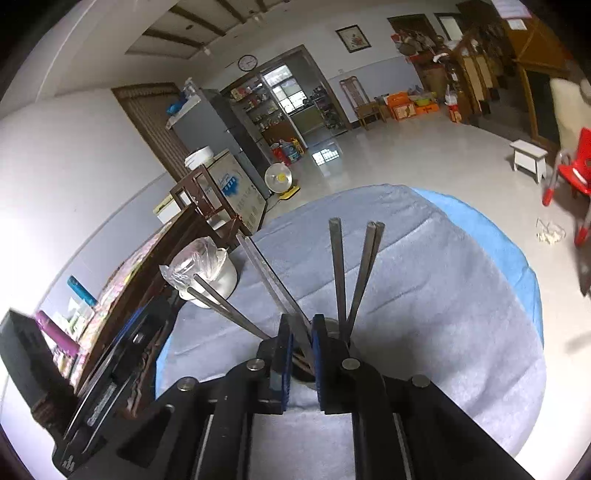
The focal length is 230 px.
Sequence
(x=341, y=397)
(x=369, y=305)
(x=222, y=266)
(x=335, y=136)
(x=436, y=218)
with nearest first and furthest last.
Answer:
(x=341, y=397) < (x=369, y=305) < (x=436, y=218) < (x=222, y=266) < (x=335, y=136)

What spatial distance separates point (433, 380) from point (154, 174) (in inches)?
100.97

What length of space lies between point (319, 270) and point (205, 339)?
0.318 m

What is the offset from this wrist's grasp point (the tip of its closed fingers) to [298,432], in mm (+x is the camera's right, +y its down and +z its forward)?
(-2, 196, 113)

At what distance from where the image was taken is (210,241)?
57.3 centimetres

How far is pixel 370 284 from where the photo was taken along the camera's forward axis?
0.371 m

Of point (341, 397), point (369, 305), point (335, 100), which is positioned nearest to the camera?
point (341, 397)

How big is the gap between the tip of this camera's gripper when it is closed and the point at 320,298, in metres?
0.282

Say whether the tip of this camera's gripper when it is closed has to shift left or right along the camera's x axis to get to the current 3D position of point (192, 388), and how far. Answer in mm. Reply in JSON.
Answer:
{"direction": "left", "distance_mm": 38}

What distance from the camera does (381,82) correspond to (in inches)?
117.46

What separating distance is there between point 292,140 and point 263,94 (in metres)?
1.139

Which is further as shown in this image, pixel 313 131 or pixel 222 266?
pixel 313 131

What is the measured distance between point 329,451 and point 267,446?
9.4 cm

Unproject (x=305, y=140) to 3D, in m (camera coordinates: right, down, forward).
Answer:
(0.132, -2.468, 4.231)

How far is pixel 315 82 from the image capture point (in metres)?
3.396

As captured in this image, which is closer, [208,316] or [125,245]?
[208,316]

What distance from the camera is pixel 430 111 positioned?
266.2cm

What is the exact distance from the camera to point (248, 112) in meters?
3.609

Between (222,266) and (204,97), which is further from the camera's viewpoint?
(204,97)

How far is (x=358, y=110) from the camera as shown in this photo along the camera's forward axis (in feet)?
10.981

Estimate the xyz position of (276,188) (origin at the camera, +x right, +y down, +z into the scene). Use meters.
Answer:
(-0.251, -0.818, 2.490)

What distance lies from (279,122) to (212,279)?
13.842ft

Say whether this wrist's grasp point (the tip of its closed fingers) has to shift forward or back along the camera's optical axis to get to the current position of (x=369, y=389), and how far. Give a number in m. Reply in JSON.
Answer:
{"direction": "back", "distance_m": 0.065}

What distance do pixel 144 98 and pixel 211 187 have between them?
213.2cm

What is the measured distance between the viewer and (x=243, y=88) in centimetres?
331.2

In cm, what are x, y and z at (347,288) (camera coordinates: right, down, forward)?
(8.5, 5.0, 39.2)

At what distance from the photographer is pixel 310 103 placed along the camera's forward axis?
375.4cm
